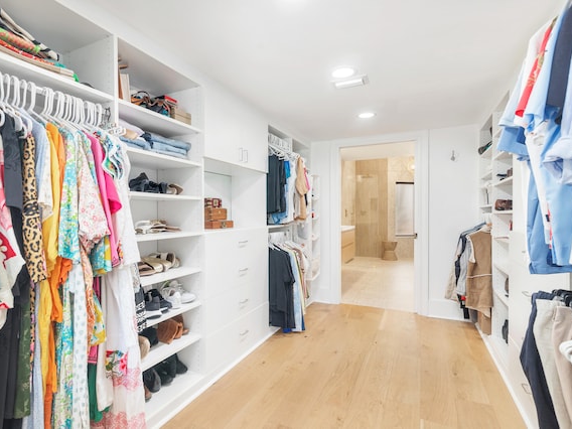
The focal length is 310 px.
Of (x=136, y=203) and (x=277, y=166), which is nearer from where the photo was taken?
(x=136, y=203)

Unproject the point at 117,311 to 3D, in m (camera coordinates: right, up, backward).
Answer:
(-0.77, -0.44, -1.35)

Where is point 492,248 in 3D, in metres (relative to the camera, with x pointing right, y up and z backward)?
(1.84, -0.30, -2.82)

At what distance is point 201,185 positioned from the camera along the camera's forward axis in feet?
6.67

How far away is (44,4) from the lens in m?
1.25

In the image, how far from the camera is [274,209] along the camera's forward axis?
301 centimetres

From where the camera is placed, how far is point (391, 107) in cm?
279

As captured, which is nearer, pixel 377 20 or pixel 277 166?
pixel 377 20

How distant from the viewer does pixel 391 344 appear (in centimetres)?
282

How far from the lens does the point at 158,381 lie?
1860 millimetres

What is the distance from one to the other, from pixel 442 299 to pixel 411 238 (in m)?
4.19

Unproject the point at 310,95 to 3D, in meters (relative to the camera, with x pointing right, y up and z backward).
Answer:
(0.20, 0.96, -2.48)

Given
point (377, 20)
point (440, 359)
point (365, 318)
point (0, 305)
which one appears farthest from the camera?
point (365, 318)

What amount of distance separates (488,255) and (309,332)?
1830 mm

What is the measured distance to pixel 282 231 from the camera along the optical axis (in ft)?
12.1

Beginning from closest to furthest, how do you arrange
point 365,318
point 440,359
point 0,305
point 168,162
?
point 0,305 < point 168,162 < point 440,359 < point 365,318

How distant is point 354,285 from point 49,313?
443 cm

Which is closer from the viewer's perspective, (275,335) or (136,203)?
(136,203)

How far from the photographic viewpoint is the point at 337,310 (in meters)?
3.78

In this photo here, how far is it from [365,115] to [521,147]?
1991mm

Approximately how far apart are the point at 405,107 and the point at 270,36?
163cm

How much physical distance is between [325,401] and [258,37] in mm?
2213

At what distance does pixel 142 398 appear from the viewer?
54.1 inches
